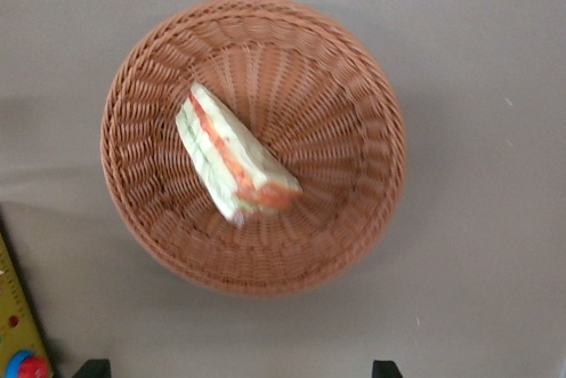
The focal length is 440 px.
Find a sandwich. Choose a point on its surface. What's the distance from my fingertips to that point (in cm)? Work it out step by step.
Where the fingertips would meet: at (245, 367), depth ~ 16.3 cm
Sandwich: at (235, 162), depth ~ 37.1 cm
Forward = object depth - fingertip depth = 37.1 - 16.3 = 20.8 cm
Right of the fingertips ~ -2.3 cm
Down from the fingertips ~ -10.5 cm
Distance = sqrt(forward**2 + right**2 + down**2) = sqrt(20.8**2 + (-2.3)**2 + (-10.5)**2) = 23.4 cm
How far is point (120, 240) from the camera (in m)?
0.53
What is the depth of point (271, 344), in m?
0.58
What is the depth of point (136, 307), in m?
0.57
